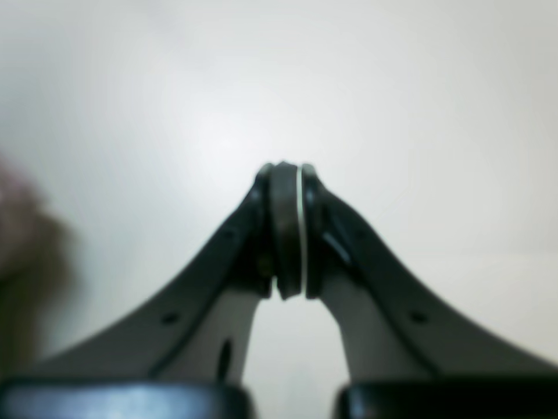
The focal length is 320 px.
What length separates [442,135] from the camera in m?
0.245

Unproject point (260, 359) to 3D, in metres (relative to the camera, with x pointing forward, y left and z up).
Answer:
(0.212, 0.012, -0.099)

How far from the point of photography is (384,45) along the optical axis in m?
0.270

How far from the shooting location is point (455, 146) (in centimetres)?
24.2

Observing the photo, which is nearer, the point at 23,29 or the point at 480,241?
the point at 480,241

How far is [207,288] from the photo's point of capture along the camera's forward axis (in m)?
0.067

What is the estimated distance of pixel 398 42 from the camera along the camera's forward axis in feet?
0.886

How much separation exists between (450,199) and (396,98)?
3.65 inches

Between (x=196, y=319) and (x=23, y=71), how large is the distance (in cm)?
34.4

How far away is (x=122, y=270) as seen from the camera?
9.25 inches

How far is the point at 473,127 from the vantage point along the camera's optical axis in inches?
9.62

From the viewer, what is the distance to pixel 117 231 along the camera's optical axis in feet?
0.798

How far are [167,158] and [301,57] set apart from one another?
141 millimetres

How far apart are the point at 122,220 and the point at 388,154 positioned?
0.208m

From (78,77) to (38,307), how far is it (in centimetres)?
19.1

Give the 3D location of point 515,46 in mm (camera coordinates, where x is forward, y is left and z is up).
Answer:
(261, -204, 140)

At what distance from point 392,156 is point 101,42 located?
276mm

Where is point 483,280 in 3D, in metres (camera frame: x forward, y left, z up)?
(0.215, -0.144, -0.050)

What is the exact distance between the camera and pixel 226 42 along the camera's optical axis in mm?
283

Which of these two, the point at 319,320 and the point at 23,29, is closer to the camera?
the point at 319,320
